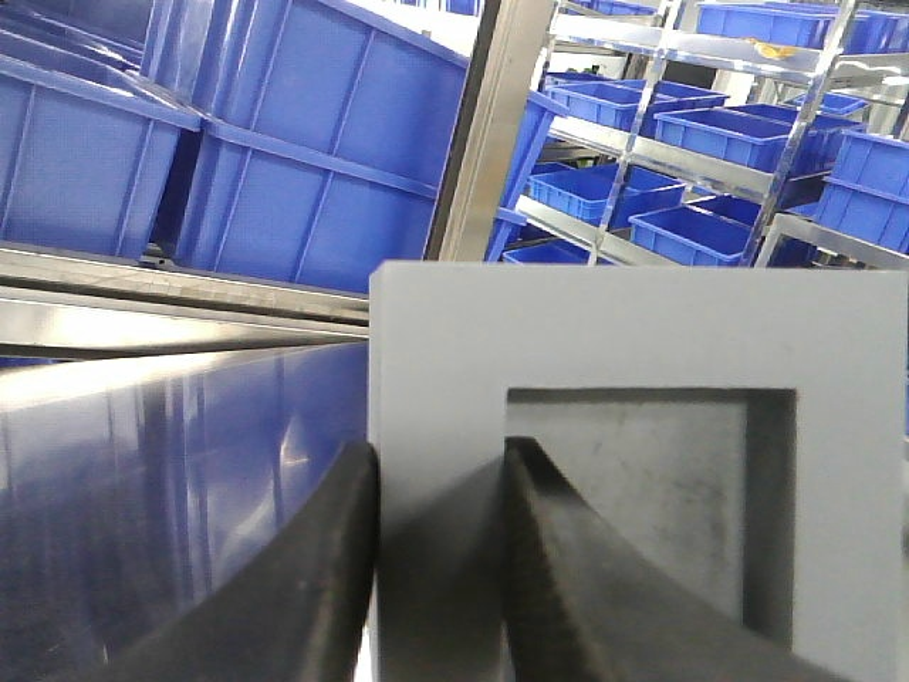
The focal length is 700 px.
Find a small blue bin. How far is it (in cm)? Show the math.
Location: (867, 213)
Endpoints: (859, 237), (874, 192)
Size in the image = √((874 − 859)² + (237 − 192)²) = 47 px
Real size ≈ 14.6 cm
Depth = focal length × real size / size in the image = 700 × 14.6 / 47 = 217.4 cm
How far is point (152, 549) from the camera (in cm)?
42.8
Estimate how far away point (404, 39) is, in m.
0.777
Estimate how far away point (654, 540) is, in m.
0.124
